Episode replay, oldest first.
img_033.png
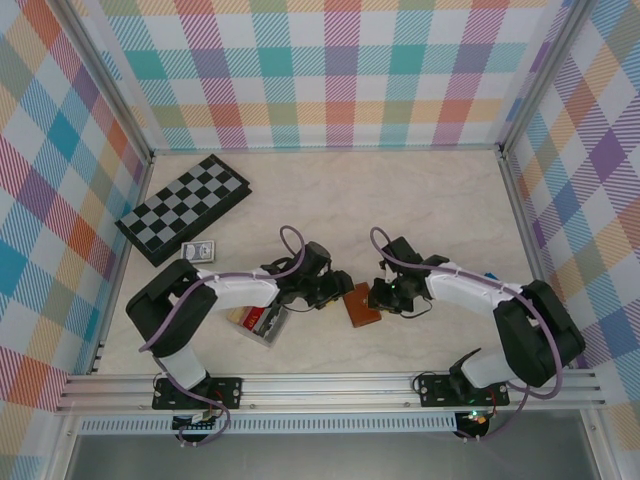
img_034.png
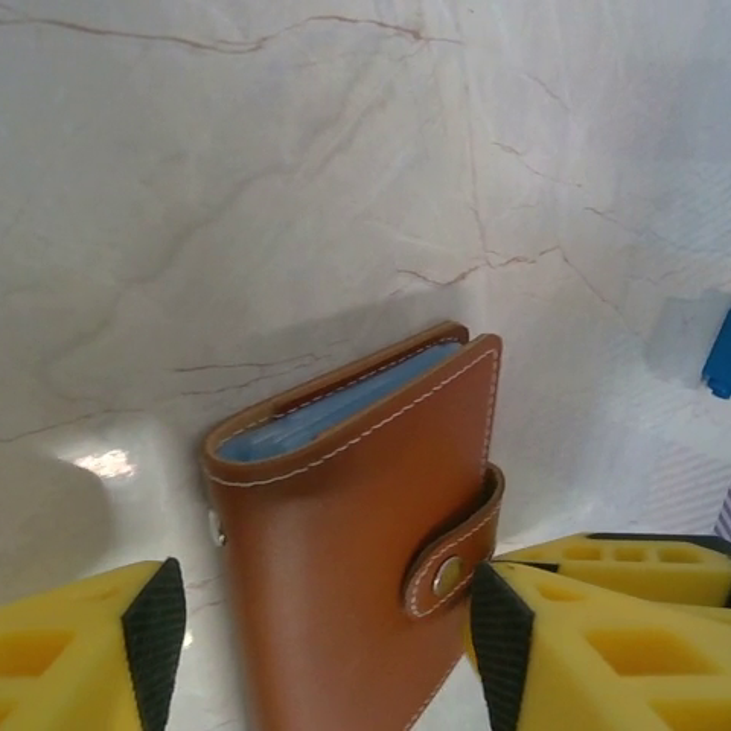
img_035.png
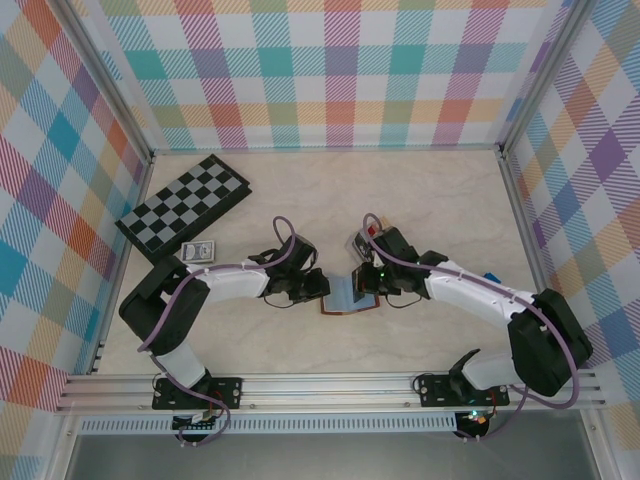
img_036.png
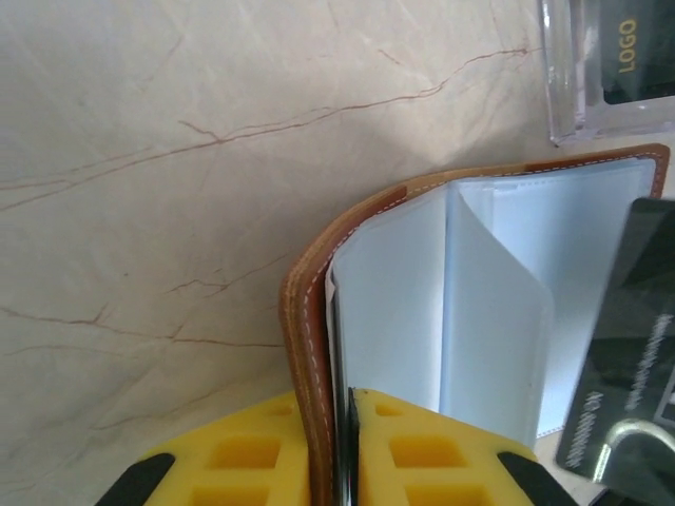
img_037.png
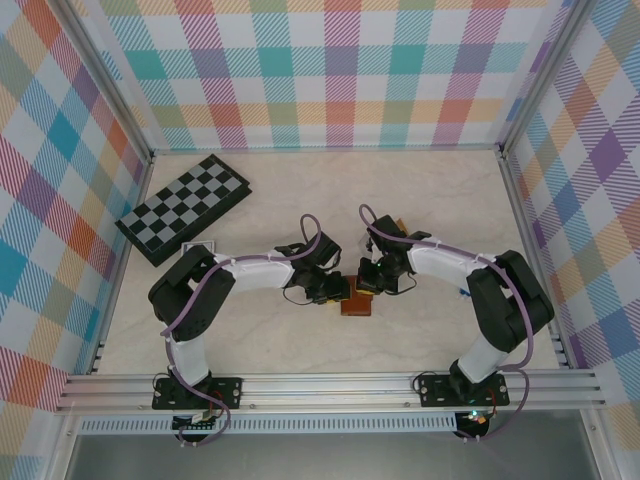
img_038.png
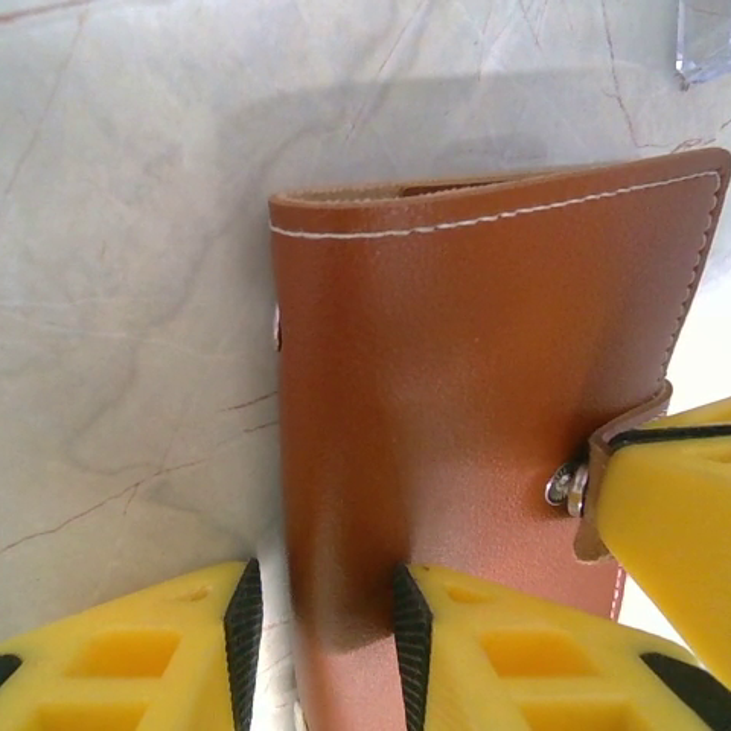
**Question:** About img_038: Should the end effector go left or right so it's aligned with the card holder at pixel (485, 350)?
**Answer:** right

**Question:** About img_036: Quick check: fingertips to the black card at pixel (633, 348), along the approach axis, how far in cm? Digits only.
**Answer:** 1.6

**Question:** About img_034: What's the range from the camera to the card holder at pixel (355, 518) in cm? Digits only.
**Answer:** 11.2

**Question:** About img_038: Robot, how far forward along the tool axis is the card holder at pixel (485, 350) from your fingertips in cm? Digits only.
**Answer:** 0.6

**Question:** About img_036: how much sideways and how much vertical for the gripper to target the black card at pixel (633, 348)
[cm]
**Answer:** 7.7 right; 0.4 up

